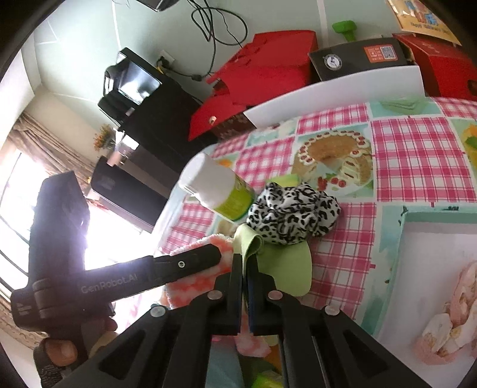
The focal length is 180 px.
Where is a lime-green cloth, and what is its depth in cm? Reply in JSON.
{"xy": [292, 276], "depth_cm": 13.5}
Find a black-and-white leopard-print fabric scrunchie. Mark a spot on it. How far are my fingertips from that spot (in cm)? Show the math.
Where the fingertips would meet: pixel (243, 260), depth ≈ 12.9 cm
Black-and-white leopard-print fabric scrunchie: pixel (283, 214), depth ≈ 15.2 cm
Ahead = object depth − fingertip depth = 15.2 − 12.9 = 2.3 cm
Right of the fingertips ≈ 3.4 cm
Down from the fingertips ≈ -3.3 cm
Straight-line distance = √(ahead² + right² + down²) = √(2.3² + 3.4² + (-3.3)²) = 5.3 cm
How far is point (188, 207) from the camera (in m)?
0.380
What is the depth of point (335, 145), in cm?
20.5
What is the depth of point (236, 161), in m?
0.346
